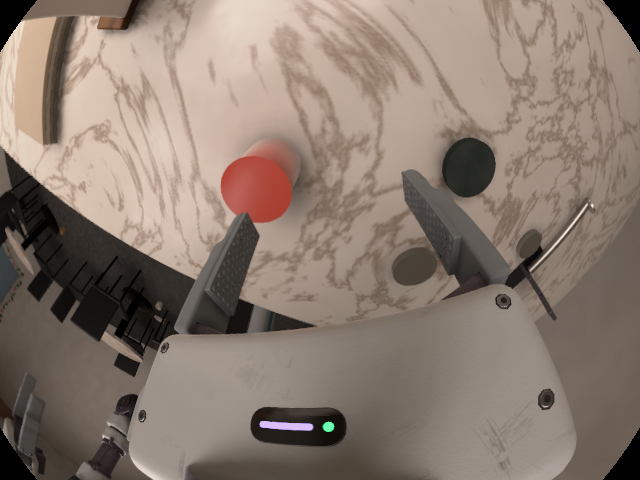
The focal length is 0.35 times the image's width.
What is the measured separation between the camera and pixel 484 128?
23.7cm

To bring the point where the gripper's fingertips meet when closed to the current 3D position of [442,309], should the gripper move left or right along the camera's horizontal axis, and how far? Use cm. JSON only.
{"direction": "right", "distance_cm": 2.3}

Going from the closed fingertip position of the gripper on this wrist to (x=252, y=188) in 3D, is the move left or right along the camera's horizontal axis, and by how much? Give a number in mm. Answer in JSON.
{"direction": "left", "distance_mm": 74}

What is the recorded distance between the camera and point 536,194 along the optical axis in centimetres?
28.7

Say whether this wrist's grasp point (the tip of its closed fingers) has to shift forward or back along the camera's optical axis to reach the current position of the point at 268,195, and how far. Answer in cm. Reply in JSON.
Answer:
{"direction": "forward", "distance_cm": 8.4}

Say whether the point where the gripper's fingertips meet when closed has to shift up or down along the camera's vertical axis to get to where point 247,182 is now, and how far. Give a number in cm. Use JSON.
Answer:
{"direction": "up", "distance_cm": 3.7}

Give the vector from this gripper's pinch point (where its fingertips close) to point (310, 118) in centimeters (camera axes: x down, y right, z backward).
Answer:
(-13.2, -1.6, -11.1)

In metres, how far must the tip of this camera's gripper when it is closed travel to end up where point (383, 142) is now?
0.184

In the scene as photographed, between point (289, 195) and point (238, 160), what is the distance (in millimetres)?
65

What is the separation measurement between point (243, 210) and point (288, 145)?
0.103 metres

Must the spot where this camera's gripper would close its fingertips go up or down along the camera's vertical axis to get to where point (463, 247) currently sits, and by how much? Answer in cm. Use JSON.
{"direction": "down", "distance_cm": 2.6}

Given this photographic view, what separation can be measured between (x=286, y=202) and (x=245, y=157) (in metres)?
0.064

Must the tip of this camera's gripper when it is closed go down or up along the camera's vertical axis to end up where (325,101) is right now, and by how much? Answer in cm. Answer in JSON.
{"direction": "up", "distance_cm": 14.9}

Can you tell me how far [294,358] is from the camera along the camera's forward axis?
1.71 inches

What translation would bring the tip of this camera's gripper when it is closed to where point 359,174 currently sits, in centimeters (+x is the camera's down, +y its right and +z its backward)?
(-6.9, 5.2, -15.7)

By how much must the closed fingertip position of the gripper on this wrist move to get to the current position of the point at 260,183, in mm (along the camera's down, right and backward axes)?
(-35, -65, -76)

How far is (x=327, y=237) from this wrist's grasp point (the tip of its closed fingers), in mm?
229

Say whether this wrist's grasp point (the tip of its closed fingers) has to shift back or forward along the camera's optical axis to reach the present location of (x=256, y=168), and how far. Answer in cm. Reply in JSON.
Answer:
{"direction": "forward", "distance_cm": 6.5}

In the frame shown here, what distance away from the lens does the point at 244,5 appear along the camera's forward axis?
154 millimetres

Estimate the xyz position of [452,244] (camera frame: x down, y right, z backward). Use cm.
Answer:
(0.2, 5.1, -7.6)
